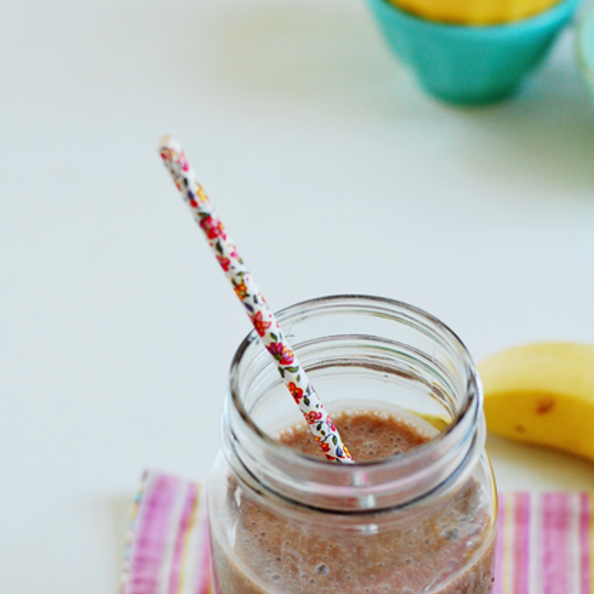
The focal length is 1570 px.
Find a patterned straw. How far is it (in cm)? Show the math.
Location: (254, 301)
Opposite edges: (163, 139), (343, 461)
Size in the image = √((343 - 163)² + (461 - 139)²) = 369 px
True size ≈ 9.8 cm
Depth = focal length × true size / size in the image = 1570 × 9.8 / 369 = 41.7 cm
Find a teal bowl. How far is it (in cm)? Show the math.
Location: (470, 47)
Opposite edges: (390, 44), (553, 42)
Size in the image = √((553 - 390)² + (44 - 42)²) = 163 px
True size ≈ 7.4 cm
Depth = focal length × true size / size in the image = 1570 × 7.4 / 163 = 71.3 cm
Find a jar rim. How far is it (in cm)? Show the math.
Location: (383, 466)
Opposite edges: (232, 403), (480, 403)
Size in the image = 480 - 232 = 248 px
True size ≈ 6.8 cm
Depth = focal length × true size / size in the image = 1570 × 6.8 / 248 = 43.0 cm
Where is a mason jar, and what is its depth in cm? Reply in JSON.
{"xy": [354, 531], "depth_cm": 44.0}
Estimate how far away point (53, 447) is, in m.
0.60
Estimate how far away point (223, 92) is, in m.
0.77
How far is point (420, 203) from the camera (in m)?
0.70
